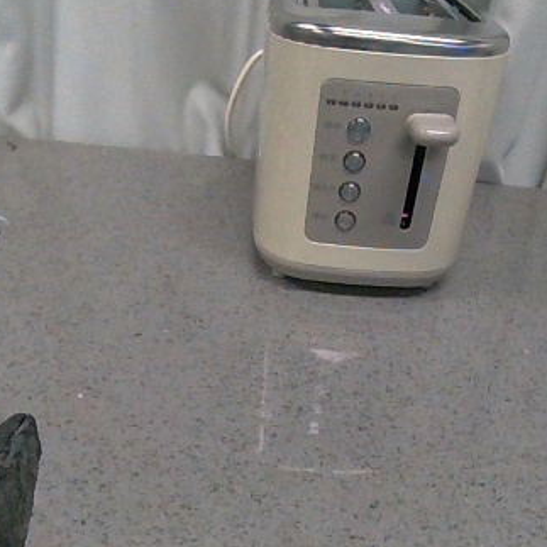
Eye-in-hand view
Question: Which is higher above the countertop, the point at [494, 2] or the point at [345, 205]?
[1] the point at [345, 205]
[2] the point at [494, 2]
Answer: [2] the point at [494, 2]

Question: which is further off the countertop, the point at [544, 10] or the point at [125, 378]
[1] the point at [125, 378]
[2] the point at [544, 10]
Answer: [2] the point at [544, 10]

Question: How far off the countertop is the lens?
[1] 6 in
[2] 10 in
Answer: [2] 10 in

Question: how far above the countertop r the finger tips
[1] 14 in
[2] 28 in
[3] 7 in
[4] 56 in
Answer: [3] 7 in

